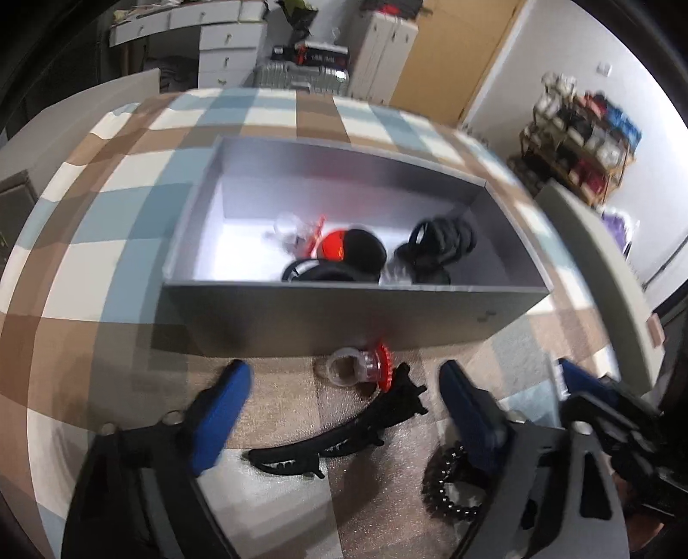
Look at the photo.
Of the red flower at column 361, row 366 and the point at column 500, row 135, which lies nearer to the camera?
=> Looks like the red flower at column 361, row 366.
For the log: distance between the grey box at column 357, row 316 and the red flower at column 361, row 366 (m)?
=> I'd say 0.033 metres.
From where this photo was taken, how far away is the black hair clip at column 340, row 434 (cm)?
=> Somewhere near 10.7 centimetres.
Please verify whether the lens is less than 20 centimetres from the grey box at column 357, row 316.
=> yes
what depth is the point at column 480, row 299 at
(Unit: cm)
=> 10.5 centimetres, roughly.
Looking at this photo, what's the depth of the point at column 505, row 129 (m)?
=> Roughly 1.487 metres.
